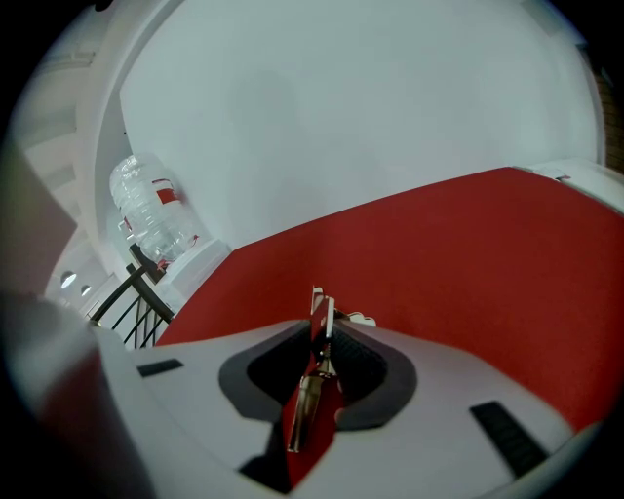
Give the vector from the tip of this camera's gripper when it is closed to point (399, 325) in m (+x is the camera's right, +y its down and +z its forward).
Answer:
(0.091, 0.024, 0.018)

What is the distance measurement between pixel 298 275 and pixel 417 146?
0.475 meters

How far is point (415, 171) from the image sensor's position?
0.357 metres

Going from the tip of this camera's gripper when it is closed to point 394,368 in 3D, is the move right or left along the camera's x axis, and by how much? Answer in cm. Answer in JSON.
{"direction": "right", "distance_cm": 4.2}

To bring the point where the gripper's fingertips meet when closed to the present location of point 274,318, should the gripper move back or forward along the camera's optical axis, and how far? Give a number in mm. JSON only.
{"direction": "forward", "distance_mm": 94}

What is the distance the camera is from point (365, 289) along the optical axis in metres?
0.179

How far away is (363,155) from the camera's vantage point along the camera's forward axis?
1.204ft

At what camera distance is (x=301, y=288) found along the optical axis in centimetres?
23.1

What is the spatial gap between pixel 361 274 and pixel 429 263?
9.4cm

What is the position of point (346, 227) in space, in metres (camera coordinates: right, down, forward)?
(0.078, -0.048, 0.346)

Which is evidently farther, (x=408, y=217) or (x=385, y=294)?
(x=408, y=217)

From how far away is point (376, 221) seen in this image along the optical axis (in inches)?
12.22

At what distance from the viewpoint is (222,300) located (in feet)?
0.981

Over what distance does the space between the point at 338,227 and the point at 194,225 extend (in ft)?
2.105

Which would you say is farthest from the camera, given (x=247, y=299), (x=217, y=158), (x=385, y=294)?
(x=217, y=158)

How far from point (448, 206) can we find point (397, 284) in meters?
0.236

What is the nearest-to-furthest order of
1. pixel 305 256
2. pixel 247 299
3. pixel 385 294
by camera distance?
pixel 385 294
pixel 247 299
pixel 305 256

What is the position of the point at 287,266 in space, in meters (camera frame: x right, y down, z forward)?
(-0.057, 0.041, 0.310)

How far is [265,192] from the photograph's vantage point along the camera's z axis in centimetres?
46.8

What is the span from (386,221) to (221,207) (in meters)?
0.578

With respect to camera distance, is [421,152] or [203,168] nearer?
[421,152]

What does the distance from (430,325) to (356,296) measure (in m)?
0.090

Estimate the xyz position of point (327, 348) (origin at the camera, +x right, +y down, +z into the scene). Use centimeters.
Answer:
(1.0, 7.7, 9.9)

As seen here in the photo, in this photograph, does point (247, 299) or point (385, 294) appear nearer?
point (385, 294)

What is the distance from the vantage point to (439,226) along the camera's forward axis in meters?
0.208

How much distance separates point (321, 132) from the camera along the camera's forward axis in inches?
13.83

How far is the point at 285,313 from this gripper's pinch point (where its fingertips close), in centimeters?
10.8
